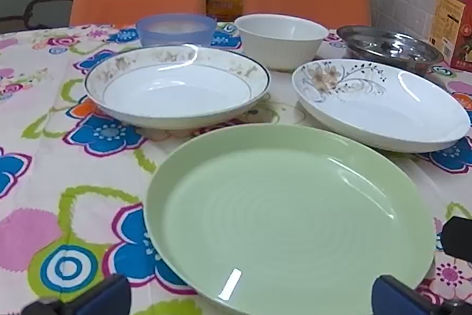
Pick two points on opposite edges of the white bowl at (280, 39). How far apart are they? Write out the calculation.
Actual span ≈ 9.0 cm
Edges: (241, 38), (319, 48)
Span in the image = √((319 - 241)² + (48 - 38)²) = 79 px
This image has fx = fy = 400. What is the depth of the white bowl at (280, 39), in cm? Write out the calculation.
Depth = focal length × actual span / span in the image = 400 × 9.0 / 79 = 45.6 cm
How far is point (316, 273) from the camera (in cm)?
22.2
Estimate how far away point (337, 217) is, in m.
0.262
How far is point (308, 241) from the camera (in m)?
0.241
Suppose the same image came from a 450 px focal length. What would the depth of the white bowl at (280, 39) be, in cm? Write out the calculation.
Depth = focal length × actual span / span in the image = 450 × 9.0 / 79 = 51.3 cm
